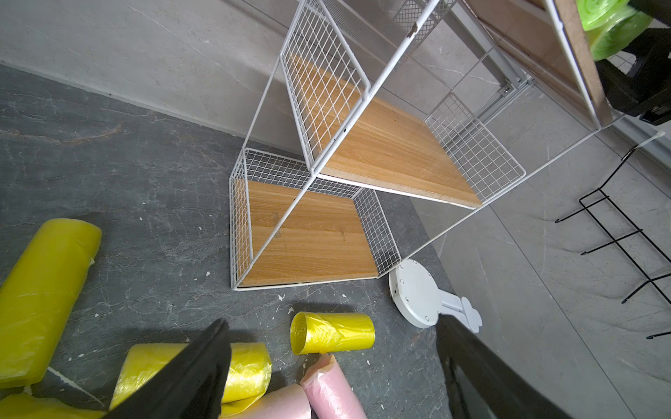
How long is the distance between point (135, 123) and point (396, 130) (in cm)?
43.2

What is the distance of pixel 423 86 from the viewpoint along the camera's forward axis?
592mm

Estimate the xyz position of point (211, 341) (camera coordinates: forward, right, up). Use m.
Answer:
(0.085, -0.045, -0.048)

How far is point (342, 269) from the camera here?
455 mm

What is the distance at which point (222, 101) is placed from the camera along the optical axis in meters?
0.49

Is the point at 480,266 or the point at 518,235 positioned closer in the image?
the point at 518,235

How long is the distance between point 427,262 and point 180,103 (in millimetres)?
690

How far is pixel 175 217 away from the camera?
35.0 centimetres

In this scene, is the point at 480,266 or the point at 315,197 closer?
the point at 315,197

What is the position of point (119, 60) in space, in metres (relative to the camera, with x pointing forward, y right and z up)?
(0.391, -0.359, 0.219)

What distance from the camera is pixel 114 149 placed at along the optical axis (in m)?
0.35

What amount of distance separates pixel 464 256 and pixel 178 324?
71.9 centimetres

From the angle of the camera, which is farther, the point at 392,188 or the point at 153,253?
the point at 153,253

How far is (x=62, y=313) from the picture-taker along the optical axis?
21.5 centimetres

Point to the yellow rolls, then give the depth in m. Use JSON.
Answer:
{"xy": [332, 332], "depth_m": 0.330}

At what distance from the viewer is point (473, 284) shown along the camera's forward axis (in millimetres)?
678

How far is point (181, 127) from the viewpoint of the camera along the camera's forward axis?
1.464 feet

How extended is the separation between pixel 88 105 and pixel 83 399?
0.38 m
